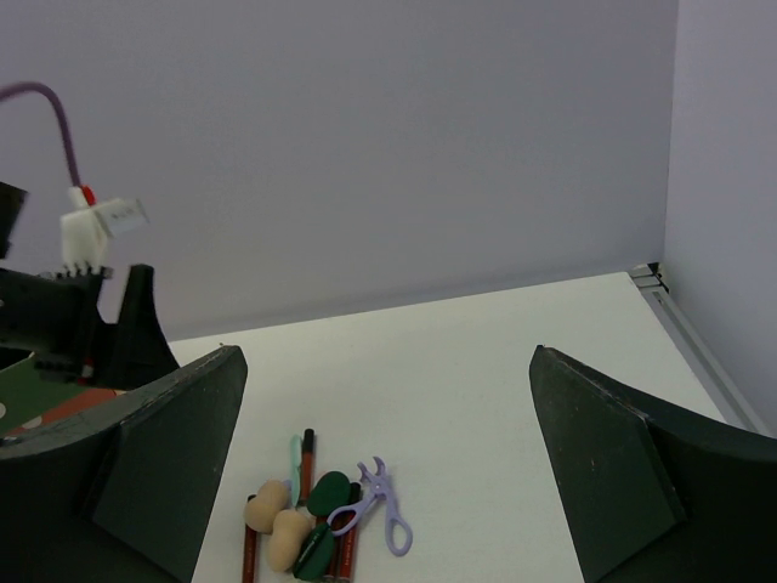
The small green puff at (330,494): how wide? 4.9 centimetres
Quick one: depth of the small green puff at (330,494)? 49.9 centimetres
